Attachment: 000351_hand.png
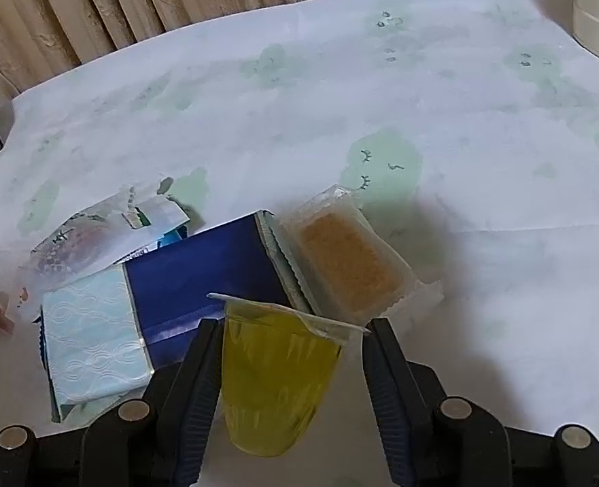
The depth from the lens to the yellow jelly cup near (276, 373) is four inches.
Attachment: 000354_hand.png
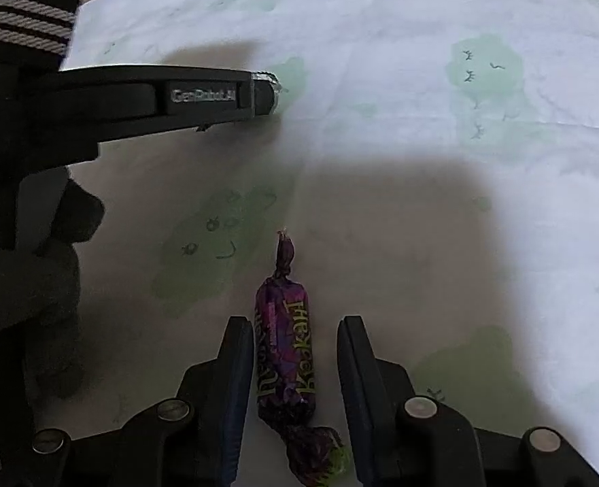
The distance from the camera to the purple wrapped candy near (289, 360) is five inches.
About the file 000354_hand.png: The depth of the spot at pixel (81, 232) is five inches.
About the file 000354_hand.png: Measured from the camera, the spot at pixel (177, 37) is thirteen inches away.
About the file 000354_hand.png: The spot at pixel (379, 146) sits seven inches from the camera.
